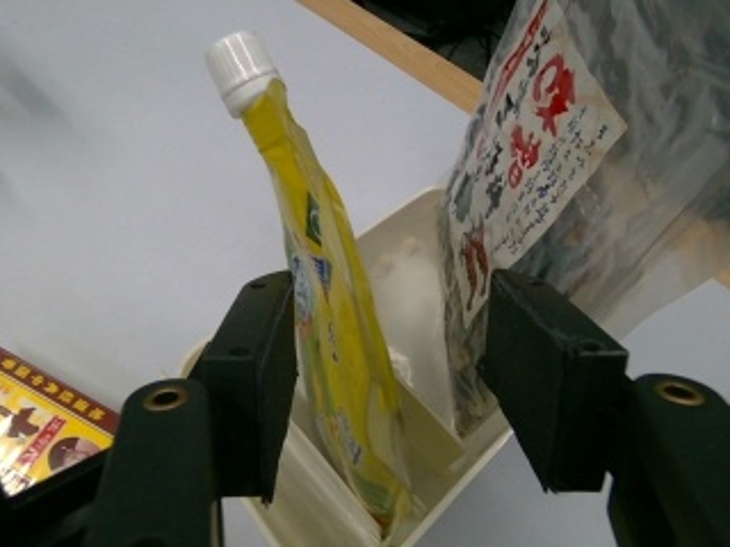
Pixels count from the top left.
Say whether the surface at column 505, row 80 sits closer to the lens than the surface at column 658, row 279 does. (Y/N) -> N
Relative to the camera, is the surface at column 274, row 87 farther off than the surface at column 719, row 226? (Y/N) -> Y
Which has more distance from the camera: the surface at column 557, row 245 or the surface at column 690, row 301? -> the surface at column 690, row 301
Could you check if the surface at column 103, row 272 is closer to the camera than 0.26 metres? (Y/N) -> N
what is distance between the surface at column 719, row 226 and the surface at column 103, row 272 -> 0.354 metres
